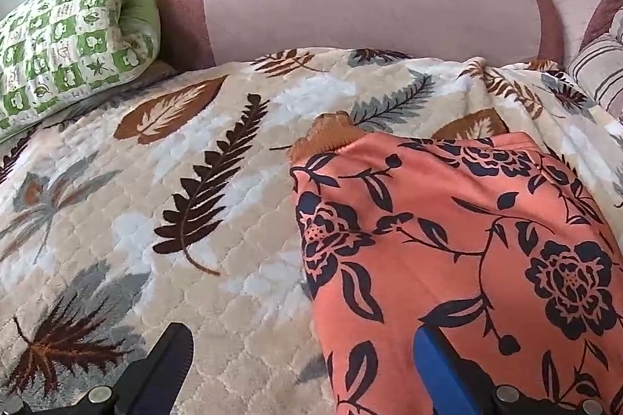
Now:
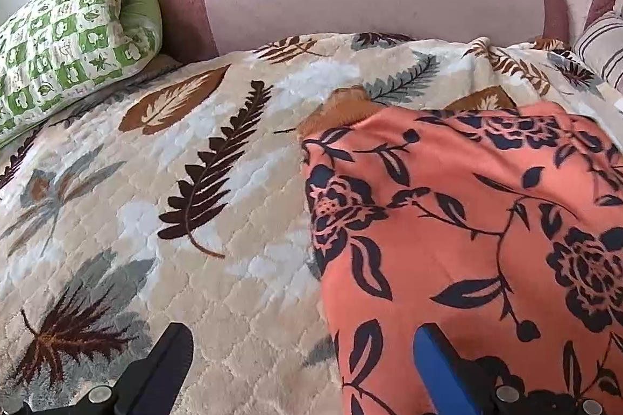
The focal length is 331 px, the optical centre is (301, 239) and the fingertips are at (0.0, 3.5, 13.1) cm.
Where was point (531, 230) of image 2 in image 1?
[509, 248]
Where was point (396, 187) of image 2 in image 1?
[380, 213]
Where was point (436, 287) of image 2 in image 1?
[423, 309]
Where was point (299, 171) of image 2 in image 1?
[292, 193]
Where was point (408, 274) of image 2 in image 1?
[396, 298]
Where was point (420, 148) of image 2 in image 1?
[403, 173]
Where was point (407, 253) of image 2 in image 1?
[395, 278]
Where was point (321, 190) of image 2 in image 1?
[309, 216]
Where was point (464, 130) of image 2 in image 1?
[444, 156]
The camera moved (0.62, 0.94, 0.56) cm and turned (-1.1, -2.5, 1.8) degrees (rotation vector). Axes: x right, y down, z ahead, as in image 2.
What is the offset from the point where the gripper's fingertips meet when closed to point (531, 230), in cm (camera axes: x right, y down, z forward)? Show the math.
Match in image 1: (509, 248)
Lens distortion: too large to triangulate
Depth: about 14.6 cm
Right of the camera: about 12.3 cm
Down from the camera: about -0.5 cm
Offset = (right, down, depth) - fingertips = (12.3, -0.5, 14.6) - (0.0, 3.5, 13.1) = (12.3, -4.0, 1.5) cm
Would closing now pinch that exact spot? no
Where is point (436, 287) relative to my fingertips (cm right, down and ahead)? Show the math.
Match in image 1: (423, 309)
Lens distortion: too large to triangulate
Depth: about 13.5 cm
Right of the camera: about 5.9 cm
Down from the camera: about 2.1 cm
Offset = (right, down, depth) - fingertips = (5.9, 2.1, 13.5) - (0.0, 3.5, 13.1) = (5.9, -1.4, 0.4) cm
Would closing now pinch that exact spot? no
